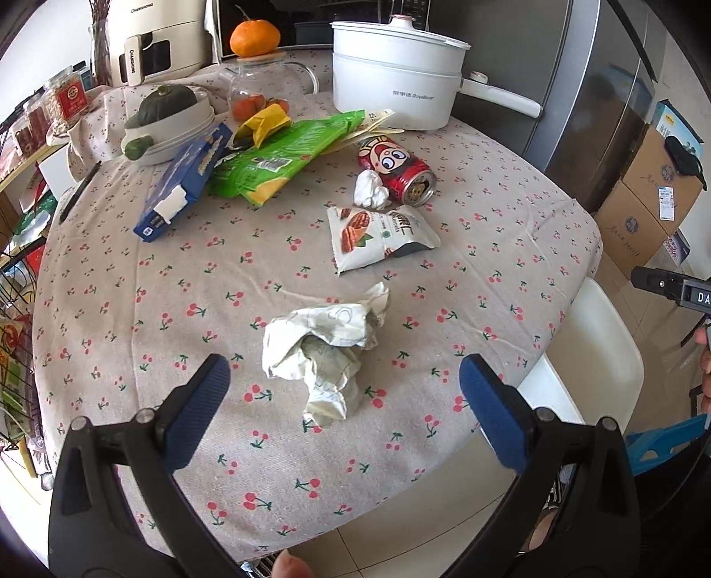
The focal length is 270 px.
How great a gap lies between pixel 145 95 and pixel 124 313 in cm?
47.5

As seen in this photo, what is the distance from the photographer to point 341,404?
0.481ft

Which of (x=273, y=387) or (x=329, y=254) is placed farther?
(x=329, y=254)

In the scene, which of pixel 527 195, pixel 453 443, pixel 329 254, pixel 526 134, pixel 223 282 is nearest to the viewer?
pixel 453 443

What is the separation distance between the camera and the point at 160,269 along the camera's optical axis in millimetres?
215

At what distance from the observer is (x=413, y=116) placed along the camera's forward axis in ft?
1.17

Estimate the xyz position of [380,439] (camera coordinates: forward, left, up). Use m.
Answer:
(0.150, -0.023, -0.101)

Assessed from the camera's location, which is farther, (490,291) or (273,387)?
(490,291)

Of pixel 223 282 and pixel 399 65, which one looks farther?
pixel 399 65

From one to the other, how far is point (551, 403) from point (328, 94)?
2.194ft

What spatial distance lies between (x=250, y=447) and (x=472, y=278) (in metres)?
0.22

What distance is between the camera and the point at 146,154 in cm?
28.9

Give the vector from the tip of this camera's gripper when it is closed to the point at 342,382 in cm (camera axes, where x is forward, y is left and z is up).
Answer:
(1.6, 0.1, -2.3)

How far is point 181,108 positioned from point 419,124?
0.37 meters

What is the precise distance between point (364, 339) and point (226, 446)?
0.364ft

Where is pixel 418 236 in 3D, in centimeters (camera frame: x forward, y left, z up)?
(22.2, -6.2, 3.6)

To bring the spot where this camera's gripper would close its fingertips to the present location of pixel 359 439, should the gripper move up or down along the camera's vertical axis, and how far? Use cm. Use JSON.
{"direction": "down", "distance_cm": 6.4}

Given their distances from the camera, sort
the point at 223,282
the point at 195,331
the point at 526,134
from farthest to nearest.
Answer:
the point at 526,134, the point at 223,282, the point at 195,331

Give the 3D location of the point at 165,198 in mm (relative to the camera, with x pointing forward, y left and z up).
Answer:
(200, 161, 73)

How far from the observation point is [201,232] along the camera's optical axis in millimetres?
245

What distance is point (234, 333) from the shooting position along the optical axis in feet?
0.61

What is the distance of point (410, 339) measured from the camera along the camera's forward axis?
194 millimetres

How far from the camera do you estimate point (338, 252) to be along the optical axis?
0.23 metres

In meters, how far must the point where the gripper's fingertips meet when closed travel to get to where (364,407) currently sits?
0.06

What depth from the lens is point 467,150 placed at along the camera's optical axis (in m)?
0.38

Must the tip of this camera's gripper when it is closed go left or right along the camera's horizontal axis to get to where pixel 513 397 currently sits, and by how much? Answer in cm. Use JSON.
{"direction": "right", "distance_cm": 5.6}

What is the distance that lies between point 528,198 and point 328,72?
0.48 meters
